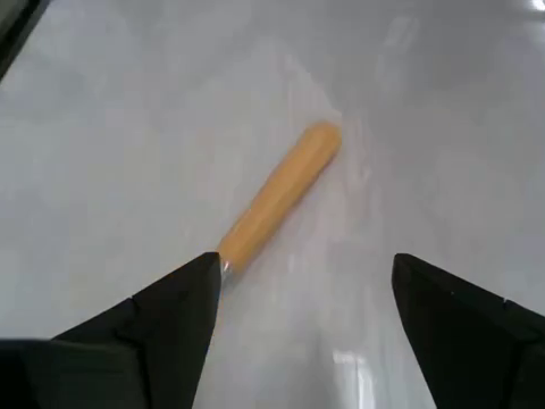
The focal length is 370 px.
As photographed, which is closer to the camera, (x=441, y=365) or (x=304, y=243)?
(x=441, y=365)

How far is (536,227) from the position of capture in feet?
0.609

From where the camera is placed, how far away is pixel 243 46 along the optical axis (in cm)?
23.3

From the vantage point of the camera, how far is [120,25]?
231mm

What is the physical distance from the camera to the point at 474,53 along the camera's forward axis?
0.255m

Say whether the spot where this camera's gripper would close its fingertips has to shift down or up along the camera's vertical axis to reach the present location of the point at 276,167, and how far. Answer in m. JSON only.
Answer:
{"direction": "up", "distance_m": 0.038}

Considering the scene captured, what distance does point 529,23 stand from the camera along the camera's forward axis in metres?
0.282

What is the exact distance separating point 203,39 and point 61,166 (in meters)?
0.119

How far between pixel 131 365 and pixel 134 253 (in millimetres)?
111

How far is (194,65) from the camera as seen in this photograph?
0.220 meters

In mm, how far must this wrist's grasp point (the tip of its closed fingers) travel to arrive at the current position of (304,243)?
59

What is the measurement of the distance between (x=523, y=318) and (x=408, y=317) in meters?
0.032

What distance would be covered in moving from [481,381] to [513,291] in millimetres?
122

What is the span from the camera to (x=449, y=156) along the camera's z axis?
20.4 centimetres

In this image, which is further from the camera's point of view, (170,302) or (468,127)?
(468,127)

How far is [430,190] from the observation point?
0.625ft

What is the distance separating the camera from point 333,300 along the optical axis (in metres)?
0.156

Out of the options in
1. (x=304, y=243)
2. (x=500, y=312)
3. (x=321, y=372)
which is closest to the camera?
(x=500, y=312)

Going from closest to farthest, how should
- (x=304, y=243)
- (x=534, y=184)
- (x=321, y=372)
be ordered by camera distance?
(x=321, y=372) → (x=304, y=243) → (x=534, y=184)

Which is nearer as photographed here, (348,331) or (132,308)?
(132,308)

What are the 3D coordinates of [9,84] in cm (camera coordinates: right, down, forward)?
(-14.4, -6.6, 19.8)

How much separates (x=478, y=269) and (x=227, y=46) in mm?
192

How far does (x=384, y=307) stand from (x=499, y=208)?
8.8cm

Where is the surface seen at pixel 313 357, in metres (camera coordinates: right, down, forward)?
(0.016, 0.060, 0.143)

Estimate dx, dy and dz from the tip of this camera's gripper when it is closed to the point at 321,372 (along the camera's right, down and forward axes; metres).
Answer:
(0.008, 0.046, 0.032)

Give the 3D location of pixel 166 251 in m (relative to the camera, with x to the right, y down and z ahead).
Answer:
(-0.046, 0.021, 0.159)

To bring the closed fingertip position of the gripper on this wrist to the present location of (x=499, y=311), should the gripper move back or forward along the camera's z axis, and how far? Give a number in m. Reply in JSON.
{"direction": "back", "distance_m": 0.040}
